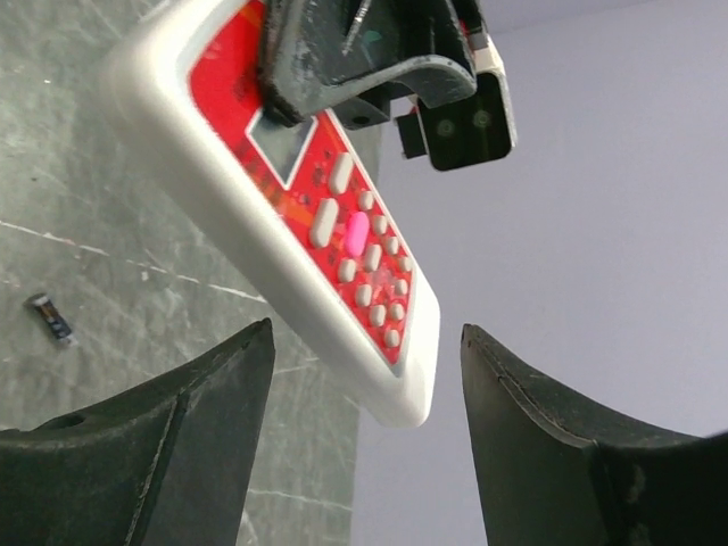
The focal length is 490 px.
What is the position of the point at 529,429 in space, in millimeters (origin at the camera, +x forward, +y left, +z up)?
(75, -25, -24)

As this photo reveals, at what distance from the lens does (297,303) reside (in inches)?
4.50

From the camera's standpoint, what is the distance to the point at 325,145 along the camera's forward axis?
12.6 cm

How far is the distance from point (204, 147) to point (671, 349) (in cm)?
70.7

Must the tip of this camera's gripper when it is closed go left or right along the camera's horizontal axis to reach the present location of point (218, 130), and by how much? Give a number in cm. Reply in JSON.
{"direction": "left", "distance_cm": 2.7}

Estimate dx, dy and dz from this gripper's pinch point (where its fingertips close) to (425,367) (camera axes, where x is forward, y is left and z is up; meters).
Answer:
(0.013, -0.020, -0.013)

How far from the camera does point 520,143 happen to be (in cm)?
78.8

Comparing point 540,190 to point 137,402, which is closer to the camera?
point 137,402

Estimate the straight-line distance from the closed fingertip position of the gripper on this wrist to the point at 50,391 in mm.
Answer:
296

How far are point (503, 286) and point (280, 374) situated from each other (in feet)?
1.193

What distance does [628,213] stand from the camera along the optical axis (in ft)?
2.276

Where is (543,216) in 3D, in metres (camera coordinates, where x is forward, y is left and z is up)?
(0.745, -0.275, 0.086)

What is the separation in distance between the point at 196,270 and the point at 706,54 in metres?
0.773

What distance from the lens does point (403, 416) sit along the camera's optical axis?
15.2cm

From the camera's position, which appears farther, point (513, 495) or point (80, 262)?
point (80, 262)

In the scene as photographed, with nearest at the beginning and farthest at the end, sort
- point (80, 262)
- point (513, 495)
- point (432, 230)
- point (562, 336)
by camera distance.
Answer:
point (513, 495), point (80, 262), point (562, 336), point (432, 230)

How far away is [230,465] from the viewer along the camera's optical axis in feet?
0.357

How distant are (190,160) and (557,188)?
744mm

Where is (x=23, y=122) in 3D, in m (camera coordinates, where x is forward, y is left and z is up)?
(0.330, 0.224, 0.099)

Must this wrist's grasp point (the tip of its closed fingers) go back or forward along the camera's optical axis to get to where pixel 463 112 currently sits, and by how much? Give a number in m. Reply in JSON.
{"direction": "forward", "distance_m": 0.084}

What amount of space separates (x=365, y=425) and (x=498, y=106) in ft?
2.126

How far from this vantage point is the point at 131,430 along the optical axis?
0.071 metres

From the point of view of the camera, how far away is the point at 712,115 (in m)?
0.677

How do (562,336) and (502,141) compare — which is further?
(562,336)

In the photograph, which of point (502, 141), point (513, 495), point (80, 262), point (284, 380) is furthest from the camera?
point (284, 380)

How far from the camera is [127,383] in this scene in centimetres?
40.0

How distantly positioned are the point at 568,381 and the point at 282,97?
0.676 metres
